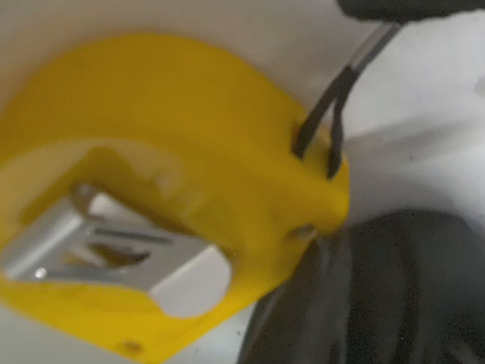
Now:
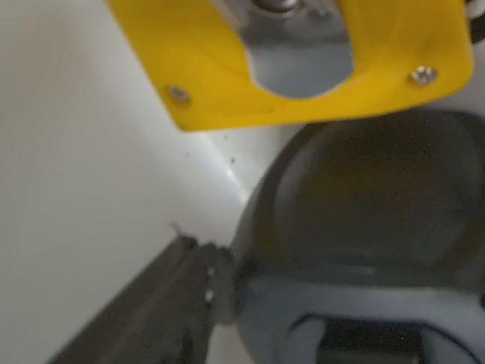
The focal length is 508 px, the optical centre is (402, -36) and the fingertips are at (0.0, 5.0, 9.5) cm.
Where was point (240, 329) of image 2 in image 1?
out of view
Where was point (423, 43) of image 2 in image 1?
[271, 216]
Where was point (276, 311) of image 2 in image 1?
out of view
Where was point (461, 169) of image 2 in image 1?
[387, 282]
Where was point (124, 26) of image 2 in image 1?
[54, 324]
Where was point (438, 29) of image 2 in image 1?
[274, 201]
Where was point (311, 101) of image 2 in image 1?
[223, 302]
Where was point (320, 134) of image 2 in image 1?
[268, 304]
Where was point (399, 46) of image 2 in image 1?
[256, 228]
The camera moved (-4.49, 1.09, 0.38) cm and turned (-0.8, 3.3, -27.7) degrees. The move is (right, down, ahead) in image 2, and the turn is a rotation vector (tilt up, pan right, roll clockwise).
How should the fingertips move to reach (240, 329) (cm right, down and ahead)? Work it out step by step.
Same point in image 1: out of view, so can't triangulate
Depth ≈ 9.0 cm
Right of the camera ≈ -2.9 cm
Down from the camera ≈ 6.0 cm
Offset = (right, down, depth) − fingertips = (-2.9, 6.0, 9.0) − (0.0, 5.0, 9.5) = (-2.9, 1.0, -0.5) cm
Would closing now pinch that exact spot? maybe
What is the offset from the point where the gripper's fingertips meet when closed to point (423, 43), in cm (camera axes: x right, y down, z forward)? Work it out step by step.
Same point in image 1: (271, 216)
Lens distortion: small
Corrected for the turn = (271, 216) rotated by (0.8, -3.3, 27.7) degrees = (138, 115)
Shift in x = 138 − 423 = -285 px
Pixels from centre = 138 − 402 = -264 px
Depth = (focal length × move right − pixels from centre × move ahead) ÷ shift = (508 × (-4.49) − (-264) × 0.38) ÷ (-285) = (-2280.92 − (-100.32)) ÷ (-285) = -2180.6 ÷ (-285) = 7.7 cm
Right of the camera = (x − centre x) × depth ÷ focal length = (423 − 402) × 7.7 ÷ 508 = 0.3 cm
Down from the camera = (y − centre y) × depth ÷ focal length = (43 − (-36)) × 7.7 ÷ 508 = 1.2 cm
Offset = (right, down, depth) − fingertips = (0.3, 1.2, 7.7) − (0.0, 5.0, 9.5) = (0.3, -3.8, -1.8) cm
Would closing now pinch that exact spot? no
